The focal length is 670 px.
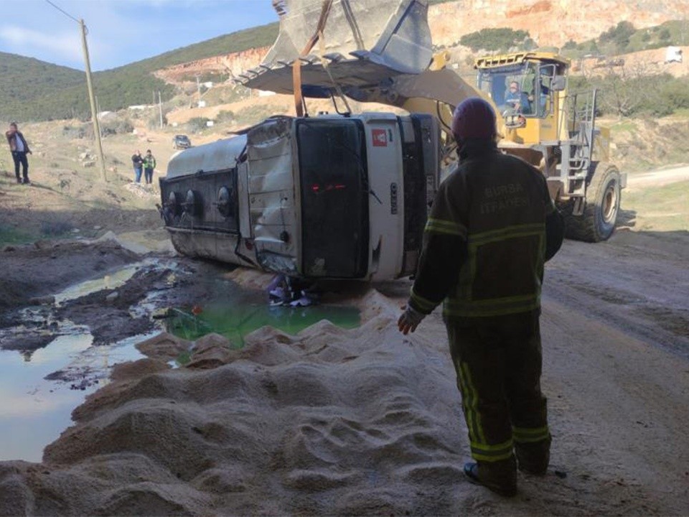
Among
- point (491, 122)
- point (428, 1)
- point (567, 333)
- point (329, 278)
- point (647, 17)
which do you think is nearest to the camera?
point (491, 122)

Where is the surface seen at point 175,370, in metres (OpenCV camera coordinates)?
(-1.23, 0.82, 4.80)

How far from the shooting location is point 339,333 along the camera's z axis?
6.03 m

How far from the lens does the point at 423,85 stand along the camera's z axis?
934cm

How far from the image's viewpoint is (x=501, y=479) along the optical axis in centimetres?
293

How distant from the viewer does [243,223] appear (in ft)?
27.6

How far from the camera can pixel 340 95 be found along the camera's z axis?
9283 mm

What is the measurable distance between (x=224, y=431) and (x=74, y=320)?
467cm

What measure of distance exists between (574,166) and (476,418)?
11434 mm

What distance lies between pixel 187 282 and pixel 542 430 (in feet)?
23.8

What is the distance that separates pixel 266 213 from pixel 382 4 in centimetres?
330

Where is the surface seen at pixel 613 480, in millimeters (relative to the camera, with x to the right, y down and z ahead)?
(1247, 1030, 3161)

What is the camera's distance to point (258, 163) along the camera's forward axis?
7653 millimetres

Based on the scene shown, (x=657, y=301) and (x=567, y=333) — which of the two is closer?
(x=567, y=333)

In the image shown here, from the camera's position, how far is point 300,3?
950 cm

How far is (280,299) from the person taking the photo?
8025mm

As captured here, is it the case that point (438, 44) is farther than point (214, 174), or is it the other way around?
point (438, 44)

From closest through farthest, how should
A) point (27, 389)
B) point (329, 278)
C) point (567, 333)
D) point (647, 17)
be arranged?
point (27, 389) < point (567, 333) < point (329, 278) < point (647, 17)

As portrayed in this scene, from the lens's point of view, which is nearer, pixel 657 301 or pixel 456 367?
pixel 456 367

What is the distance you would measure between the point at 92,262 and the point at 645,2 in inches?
2740

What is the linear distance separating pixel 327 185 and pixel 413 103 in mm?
3372

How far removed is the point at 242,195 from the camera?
830 centimetres

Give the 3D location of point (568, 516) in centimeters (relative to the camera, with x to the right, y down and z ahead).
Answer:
(92, 107, 281)
